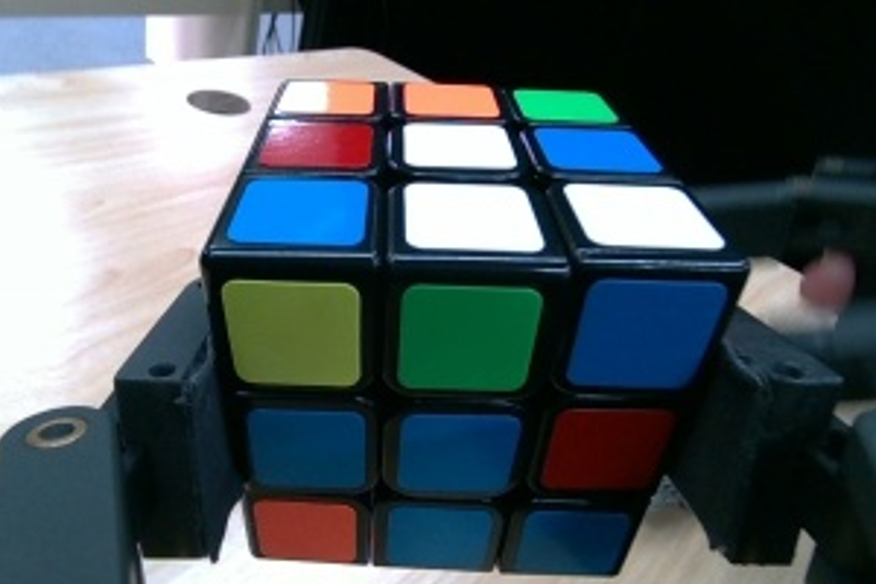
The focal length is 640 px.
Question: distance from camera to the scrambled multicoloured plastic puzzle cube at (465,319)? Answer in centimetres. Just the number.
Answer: 7

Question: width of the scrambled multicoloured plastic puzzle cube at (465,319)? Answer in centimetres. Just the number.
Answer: 6

